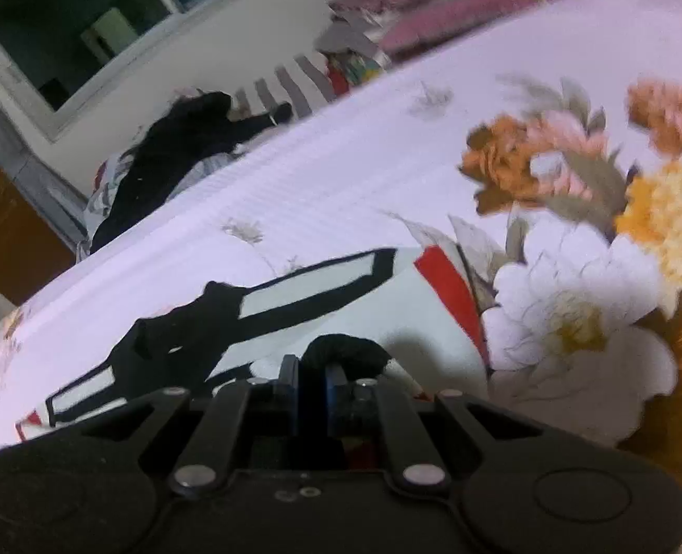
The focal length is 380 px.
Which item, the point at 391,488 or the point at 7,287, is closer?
the point at 391,488

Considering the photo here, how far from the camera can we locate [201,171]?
90.2 cm

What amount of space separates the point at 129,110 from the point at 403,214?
1749 millimetres

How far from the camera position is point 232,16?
1374mm

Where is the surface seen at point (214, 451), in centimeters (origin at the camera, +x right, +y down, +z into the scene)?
(-2.2, 3.1, 6.2)

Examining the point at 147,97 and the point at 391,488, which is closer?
the point at 391,488

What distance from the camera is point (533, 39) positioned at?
0.343 metres

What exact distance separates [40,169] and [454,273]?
2052 millimetres

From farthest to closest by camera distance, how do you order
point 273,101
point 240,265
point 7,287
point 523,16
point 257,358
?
1. point 7,287
2. point 273,101
3. point 523,16
4. point 240,265
5. point 257,358

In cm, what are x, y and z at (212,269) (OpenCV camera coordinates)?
(-12.1, -0.7, 35.3)

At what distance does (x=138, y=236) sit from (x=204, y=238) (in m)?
0.146

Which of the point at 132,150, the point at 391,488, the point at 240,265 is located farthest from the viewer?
the point at 132,150

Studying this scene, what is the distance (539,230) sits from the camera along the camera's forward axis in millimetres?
230

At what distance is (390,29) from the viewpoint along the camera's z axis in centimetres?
73.8

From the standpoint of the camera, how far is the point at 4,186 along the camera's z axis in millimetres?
1458

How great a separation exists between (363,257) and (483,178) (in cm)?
11.1

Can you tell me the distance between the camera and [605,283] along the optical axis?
18.9cm

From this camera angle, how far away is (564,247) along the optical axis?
0.214 meters

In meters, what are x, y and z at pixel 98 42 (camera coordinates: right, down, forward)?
(-1.100, -1.096, 1.297)

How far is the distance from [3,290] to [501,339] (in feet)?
9.356

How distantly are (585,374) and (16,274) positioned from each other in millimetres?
2725

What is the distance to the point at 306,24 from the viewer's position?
1.478 m

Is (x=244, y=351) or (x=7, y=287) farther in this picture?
(x=7, y=287)
